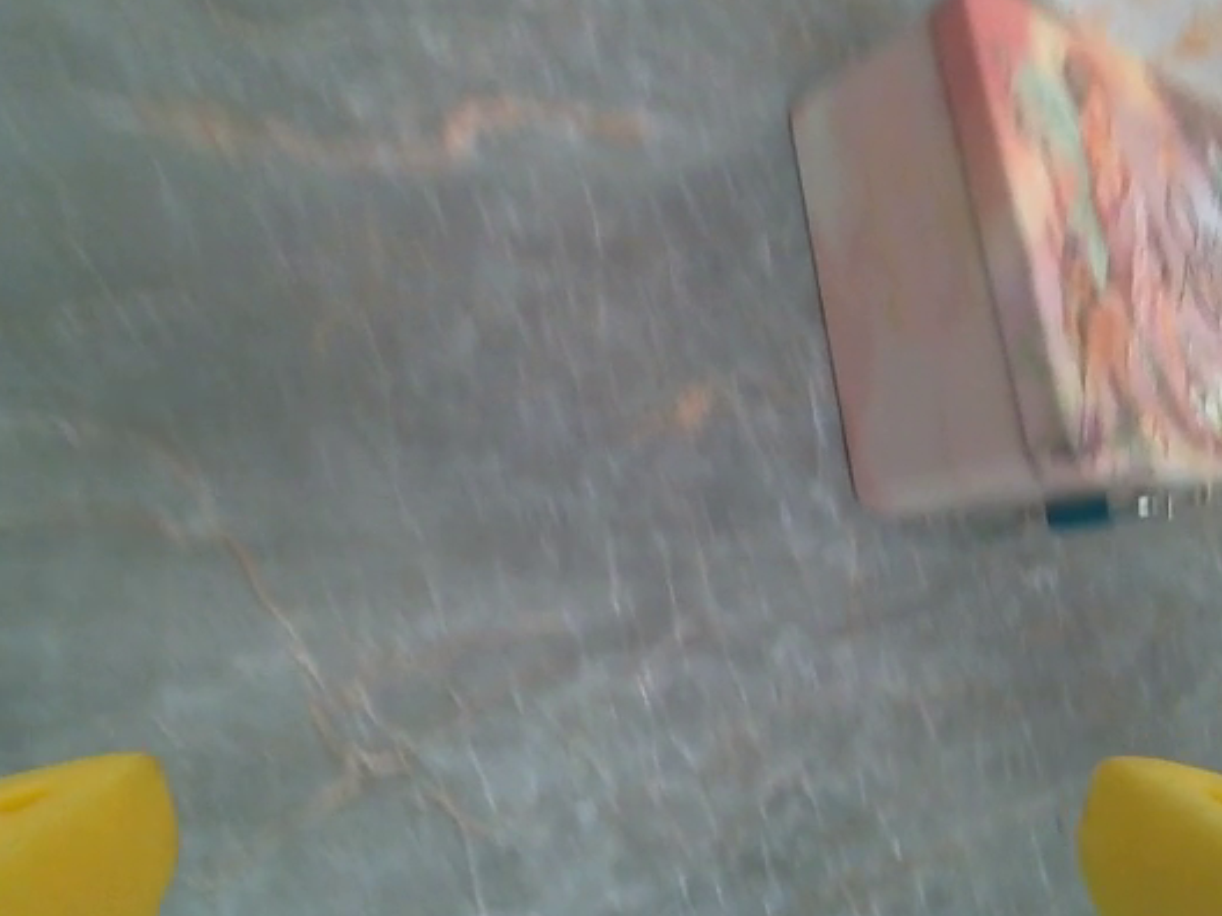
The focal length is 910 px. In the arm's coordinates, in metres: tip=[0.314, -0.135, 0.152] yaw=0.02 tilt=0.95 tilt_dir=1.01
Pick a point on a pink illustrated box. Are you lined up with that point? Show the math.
Pink illustrated box: pixel (1058, 309)
Going straight down, the gripper lands at: (245, 770)
Offset right in the image ≈ 0.208 m
Offset up in the image ≈ 0.134 m
Image right, in the arm's axes = (cos(yaw), sin(yaw)) = (cos(0.02), sin(0.02)) = (1.000, 0.020)
Image up, in the arm's axes = (-sin(yaw), cos(yaw)) = (-0.020, 1.000)
Move = offset right × image right + offset up × image up = 0.208 × (1.000, 0.020) + 0.134 × (-0.020, 1.000) = (0.205, 0.138) m
Goal = tip + move = (0.314, -0.135) + (0.205, 0.138) = (0.519, 0.003) m
Length of the move = √(0.205² + 0.138²) = 0.247 m
Lined up (within 0.02 m)? 0.247 ≥ 0.02, so no
